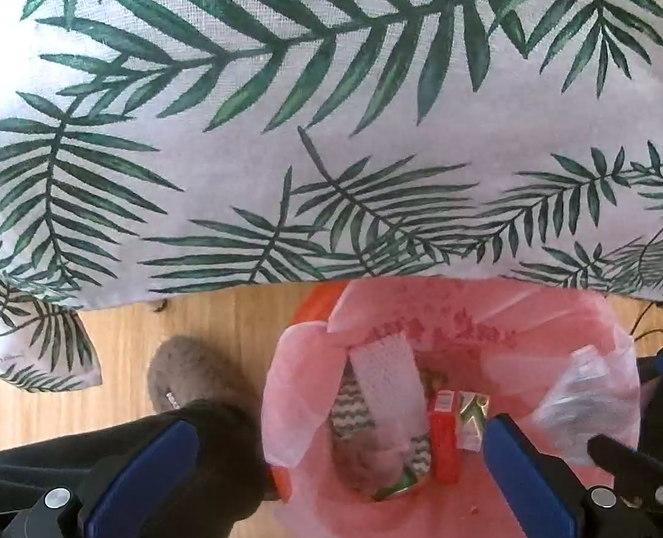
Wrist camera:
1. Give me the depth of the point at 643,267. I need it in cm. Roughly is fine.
22
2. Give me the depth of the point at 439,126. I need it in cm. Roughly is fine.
11
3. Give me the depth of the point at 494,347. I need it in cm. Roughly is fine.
40
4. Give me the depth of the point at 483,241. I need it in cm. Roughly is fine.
19
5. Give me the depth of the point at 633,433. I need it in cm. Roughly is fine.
23
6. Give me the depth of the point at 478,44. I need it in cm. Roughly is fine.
8
